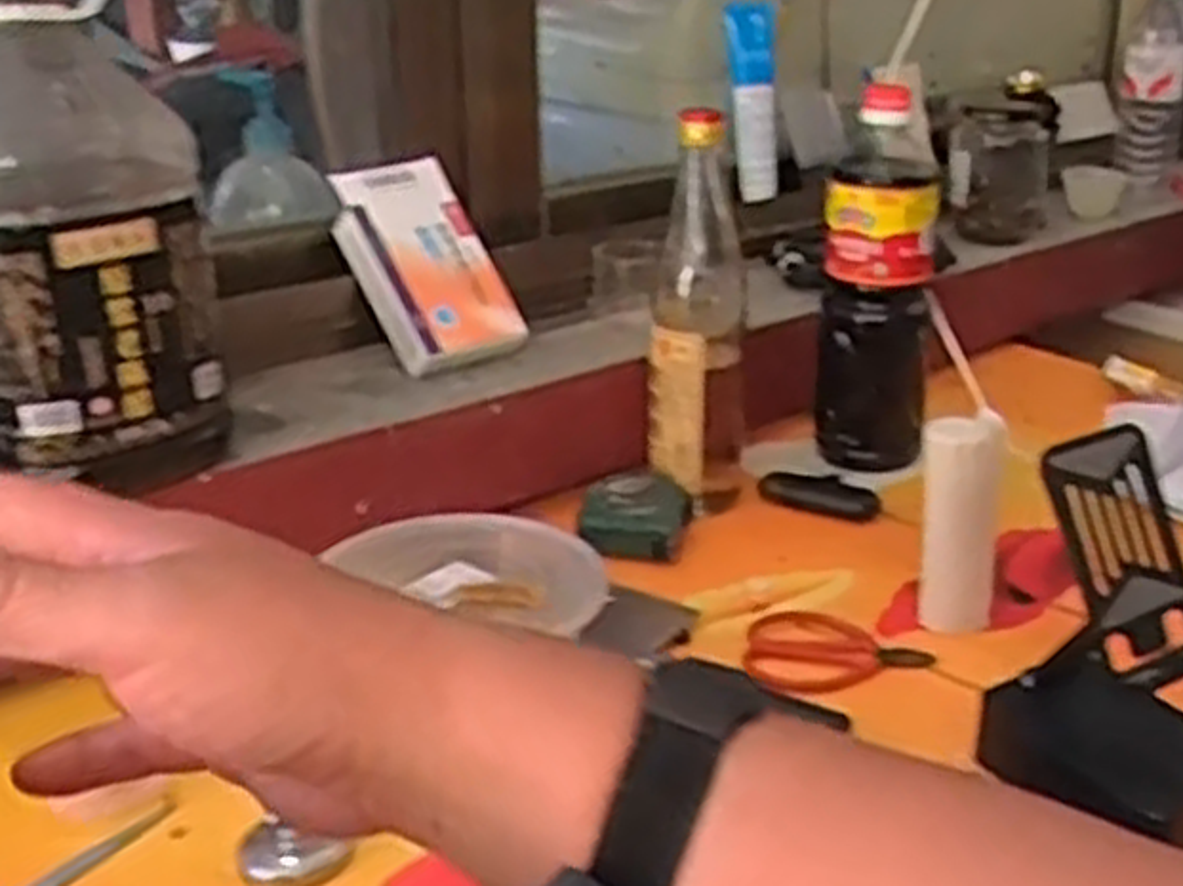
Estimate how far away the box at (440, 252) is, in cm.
91.3
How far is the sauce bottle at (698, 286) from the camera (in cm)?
90.7
